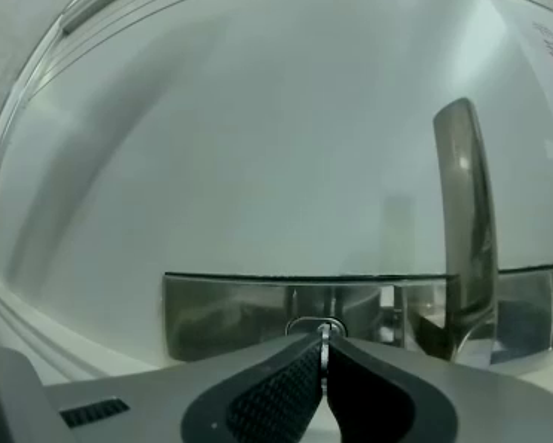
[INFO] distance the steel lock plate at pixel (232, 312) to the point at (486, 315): 15.5 cm
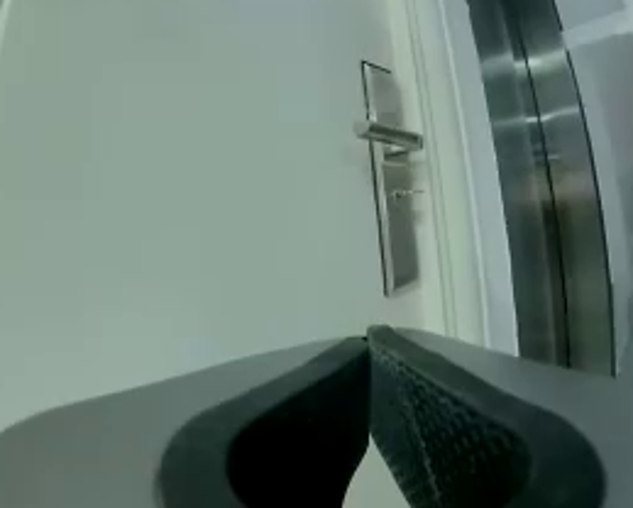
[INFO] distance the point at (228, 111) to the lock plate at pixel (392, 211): 26.5 cm
